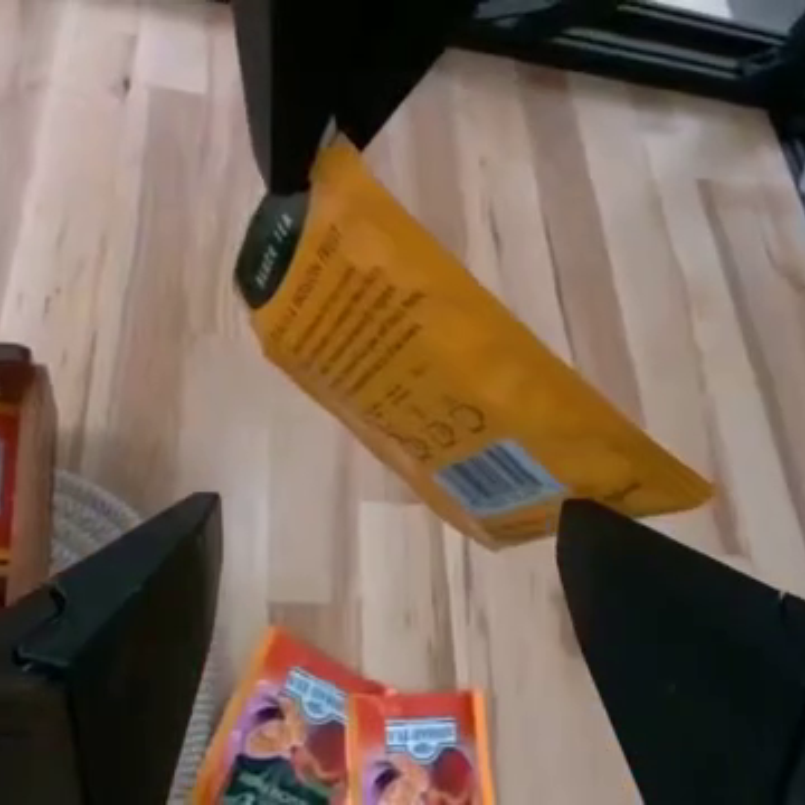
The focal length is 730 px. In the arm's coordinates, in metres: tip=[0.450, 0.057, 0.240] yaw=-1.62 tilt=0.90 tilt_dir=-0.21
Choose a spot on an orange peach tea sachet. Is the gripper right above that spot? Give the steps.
Orange peach tea sachet: at (273, 763)
Going straight down, the gripper lands at: (260, 726)
Offset right in the picture: about 0.007 m
Offset up in the picture: about -0.014 m
Picture right, in the arm's axes = (cos(yaw), sin(yaw)) = (cos(-1.62), sin(-1.62)) = (-0.049, -0.999)
Picture up, in the arm's axes = (-sin(yaw), cos(yaw)) = (0.999, -0.049)
Move = offset right * picture right + offset up * picture up = 0.007 * (-0.049, -0.999) + (-0.014) * (0.999, -0.049) = (-0.014, -0.006) m
Target = tip + move = (0.450, 0.057) + (-0.014, -0.006) = (0.436, 0.051) m
Length of the move = sqrt((-0.014)^2 + (-0.006)^2) = 0.015 m
Lined up (within 0.02 m)? 0.015 < 0.02, so yes
